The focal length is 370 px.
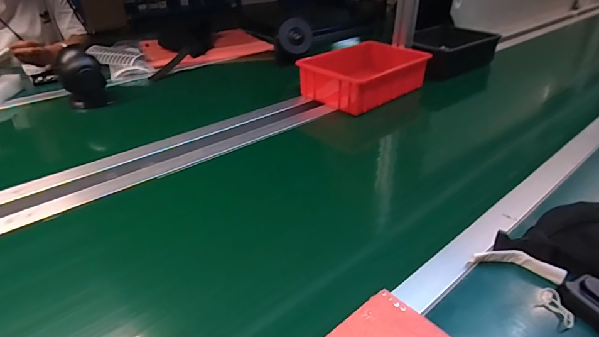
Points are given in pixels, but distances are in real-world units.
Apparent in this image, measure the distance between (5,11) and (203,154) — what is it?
0.98m

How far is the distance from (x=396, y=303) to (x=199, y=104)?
104.8cm

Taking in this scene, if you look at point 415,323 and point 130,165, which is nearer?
point 415,323

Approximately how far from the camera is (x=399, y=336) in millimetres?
355

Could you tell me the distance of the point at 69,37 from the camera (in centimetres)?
124.8

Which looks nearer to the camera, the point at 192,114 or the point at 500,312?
the point at 500,312

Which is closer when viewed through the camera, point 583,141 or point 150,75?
point 583,141

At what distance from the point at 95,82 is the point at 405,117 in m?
0.78

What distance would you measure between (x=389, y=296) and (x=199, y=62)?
3.362ft

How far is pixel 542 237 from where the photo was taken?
447 millimetres

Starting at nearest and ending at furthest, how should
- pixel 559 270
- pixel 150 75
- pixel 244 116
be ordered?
pixel 559 270 < pixel 244 116 < pixel 150 75

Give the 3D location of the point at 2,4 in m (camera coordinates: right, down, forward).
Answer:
(-0.918, -0.506, 1.141)

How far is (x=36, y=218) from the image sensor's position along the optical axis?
530mm

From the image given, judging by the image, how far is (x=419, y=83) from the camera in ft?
3.16

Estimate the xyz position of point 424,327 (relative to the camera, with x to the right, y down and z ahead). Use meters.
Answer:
(0.122, 0.156, 0.362)

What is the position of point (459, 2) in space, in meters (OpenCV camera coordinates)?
(0.550, -0.567, 1.265)

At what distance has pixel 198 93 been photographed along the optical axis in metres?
1.25

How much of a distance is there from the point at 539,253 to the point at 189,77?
1.07 meters

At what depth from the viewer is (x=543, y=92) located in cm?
237.9

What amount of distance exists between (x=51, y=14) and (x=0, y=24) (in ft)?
0.47

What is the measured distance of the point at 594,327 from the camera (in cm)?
37.1

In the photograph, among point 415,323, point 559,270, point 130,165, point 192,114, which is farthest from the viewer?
point 192,114

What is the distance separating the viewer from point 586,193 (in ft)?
2.42
